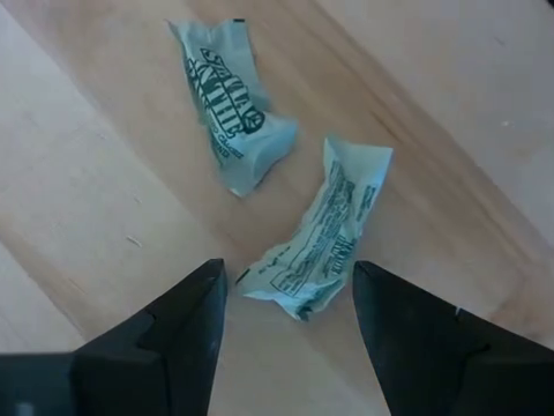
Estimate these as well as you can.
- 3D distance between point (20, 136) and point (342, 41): 4 inches
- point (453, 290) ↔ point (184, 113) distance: 4 inches
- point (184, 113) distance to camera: 4 inches
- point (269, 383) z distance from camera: 4 inches
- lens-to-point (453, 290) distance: 5 inches
